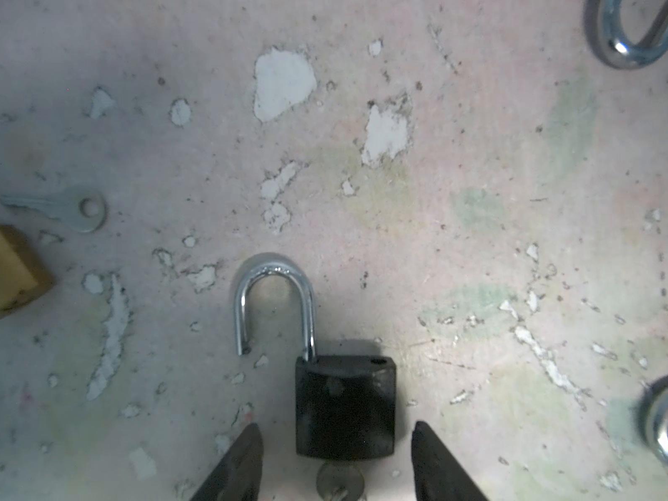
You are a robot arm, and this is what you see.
Along where the gripper points, the separation between its tips and the key seen at (76,206) is 26mm.
Projected onto the approach axis, the distance from the fingertips to the padlock seen at (1,249) comes to 15mm.
The alignment correction needed for the padlock seen at (1,249) in the end effector's frame is 94mm left and 58mm up.
Centering the claw on the key seen at (76,206) means moving it 79mm left and 66mm up.
